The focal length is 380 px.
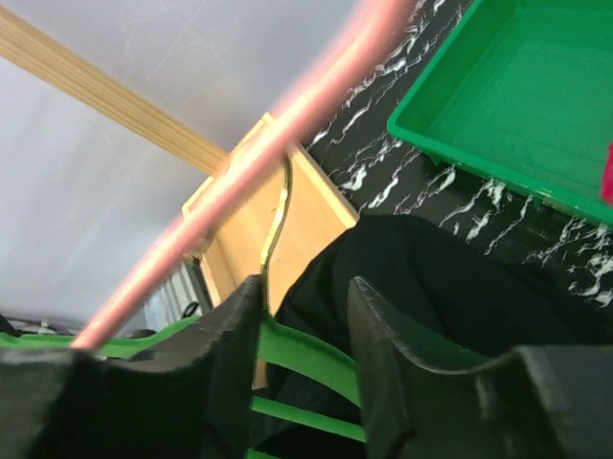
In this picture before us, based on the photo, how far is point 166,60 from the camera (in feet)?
1.86

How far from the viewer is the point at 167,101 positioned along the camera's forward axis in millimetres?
602

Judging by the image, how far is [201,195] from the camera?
67.2cm

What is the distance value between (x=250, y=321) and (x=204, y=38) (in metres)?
0.58

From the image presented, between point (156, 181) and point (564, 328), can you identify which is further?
point (156, 181)

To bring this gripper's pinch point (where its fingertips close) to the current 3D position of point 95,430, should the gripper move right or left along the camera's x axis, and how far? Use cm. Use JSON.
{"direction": "left", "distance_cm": 2.0}

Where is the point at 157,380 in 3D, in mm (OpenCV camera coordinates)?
(-18, 18, 45)

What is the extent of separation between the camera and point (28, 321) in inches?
28.53

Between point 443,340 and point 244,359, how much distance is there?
0.05 metres

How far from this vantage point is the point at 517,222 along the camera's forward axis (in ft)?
1.25

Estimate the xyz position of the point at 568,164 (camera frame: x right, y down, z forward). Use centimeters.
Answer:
(25.8, -6.9, 37.1)

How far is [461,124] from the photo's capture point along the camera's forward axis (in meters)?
0.46

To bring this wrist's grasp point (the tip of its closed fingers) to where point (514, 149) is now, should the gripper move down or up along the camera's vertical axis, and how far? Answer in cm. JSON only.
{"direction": "up", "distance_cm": 11.2}

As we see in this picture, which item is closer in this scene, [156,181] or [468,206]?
[468,206]

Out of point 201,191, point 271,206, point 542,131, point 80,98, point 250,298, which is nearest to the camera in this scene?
point 250,298

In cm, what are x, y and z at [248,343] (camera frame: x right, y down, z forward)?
(-1.7, 3.0, 10.2)

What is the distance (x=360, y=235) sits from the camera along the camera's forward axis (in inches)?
15.27

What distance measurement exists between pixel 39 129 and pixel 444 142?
569 millimetres

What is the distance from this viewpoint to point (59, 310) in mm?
754

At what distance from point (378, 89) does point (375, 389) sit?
55.4 centimetres

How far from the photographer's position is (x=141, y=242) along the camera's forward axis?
2.440ft

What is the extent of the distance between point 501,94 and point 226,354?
1.568 feet

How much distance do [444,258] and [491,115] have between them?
0.22 metres

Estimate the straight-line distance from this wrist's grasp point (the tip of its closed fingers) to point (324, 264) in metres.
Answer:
0.28

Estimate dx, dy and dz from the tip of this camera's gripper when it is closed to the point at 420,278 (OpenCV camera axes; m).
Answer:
(0.096, 0.019, 0.172)

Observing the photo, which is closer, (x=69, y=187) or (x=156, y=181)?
(x=69, y=187)

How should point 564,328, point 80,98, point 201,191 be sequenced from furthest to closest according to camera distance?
point 201,191, point 80,98, point 564,328
